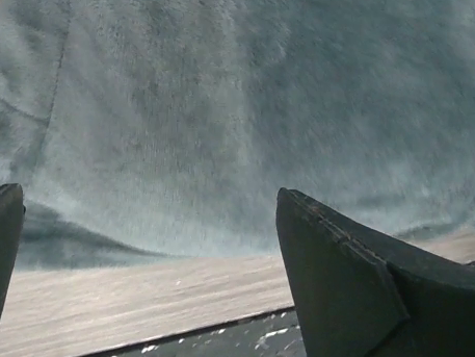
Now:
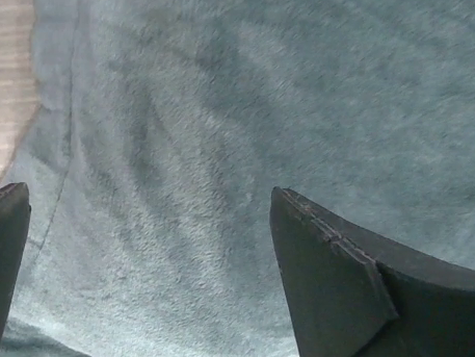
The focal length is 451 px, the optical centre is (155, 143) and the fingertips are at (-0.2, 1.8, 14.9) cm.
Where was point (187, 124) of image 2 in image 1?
out of view
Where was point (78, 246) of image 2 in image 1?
[87, 115]
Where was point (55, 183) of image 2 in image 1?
[54, 48]
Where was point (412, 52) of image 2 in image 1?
out of view
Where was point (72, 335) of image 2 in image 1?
[89, 213]
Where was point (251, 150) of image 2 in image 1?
out of view
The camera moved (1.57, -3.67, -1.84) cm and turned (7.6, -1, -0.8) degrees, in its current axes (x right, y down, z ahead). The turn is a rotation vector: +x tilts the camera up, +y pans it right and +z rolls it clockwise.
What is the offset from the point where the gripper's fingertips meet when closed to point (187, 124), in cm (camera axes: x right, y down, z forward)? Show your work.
In image 1: out of view, so can't triangulate
Estimated depth ~ 22.0 cm
Right of the camera = (x - centre x) * depth / focal length = (187 - 155) * 22.0 / 451 = 1.6 cm
Down from the camera = (y - centre y) * depth / focal length = (124 - 143) * 22.0 / 451 = -0.9 cm
Offset = (right, down, depth) - fingertips = (1.6, -0.9, 22.0) - (-0.2, 1.8, 14.9) = (1.8, -2.7, 7.1) cm
Is that point where the fingertips would close? no
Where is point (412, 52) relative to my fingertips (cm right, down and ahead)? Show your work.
In image 1: out of view, so can't triangulate
Estimated depth ~ 21.5 cm
Right of the camera ~ 12.4 cm
Down from the camera ~ -4.4 cm
Offset = (right, down, depth) - fingertips = (12.4, -4.4, 21.5) - (-0.2, 1.8, 14.9) = (12.6, -6.2, 6.6) cm
Is that point where the fingertips would close? no
